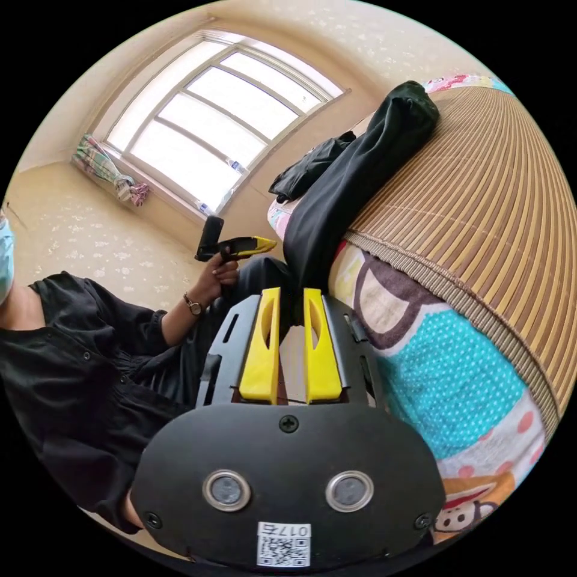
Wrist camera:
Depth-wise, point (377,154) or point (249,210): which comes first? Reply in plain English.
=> Looking at point (377,154) and point (249,210), what sits nearer the lens is point (377,154).
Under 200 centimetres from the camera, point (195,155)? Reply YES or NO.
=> YES.
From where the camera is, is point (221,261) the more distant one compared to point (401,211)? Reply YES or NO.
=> YES.
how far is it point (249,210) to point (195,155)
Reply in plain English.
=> The actual distance between point (249,210) and point (195,155) is close to 79.2 centimetres.
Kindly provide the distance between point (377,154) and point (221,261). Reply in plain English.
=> The distance from point (377,154) to point (221,261) is 33.6 centimetres.
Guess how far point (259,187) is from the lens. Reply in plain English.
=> From where the picture was taken, point (259,187) is about 124.3 centimetres away.
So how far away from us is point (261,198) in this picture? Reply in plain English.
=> The distance from the camera to point (261,198) is 129.1 centimetres.
